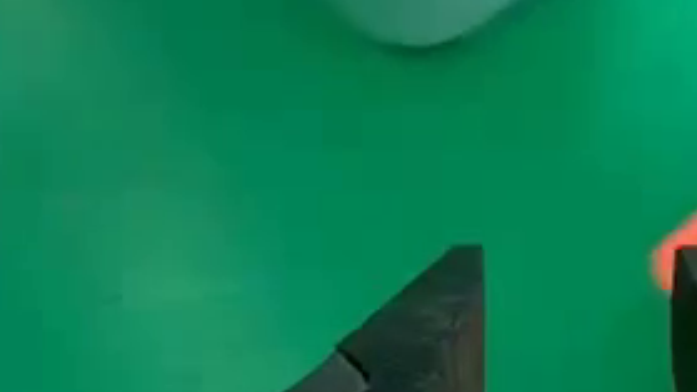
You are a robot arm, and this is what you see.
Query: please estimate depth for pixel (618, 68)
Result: 0.315 m
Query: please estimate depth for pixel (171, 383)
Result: 0.309 m
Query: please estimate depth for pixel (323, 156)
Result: 0.329 m
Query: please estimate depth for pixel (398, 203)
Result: 0.315 m
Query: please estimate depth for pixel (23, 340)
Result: 0.328 m
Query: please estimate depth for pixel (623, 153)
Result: 0.302 m
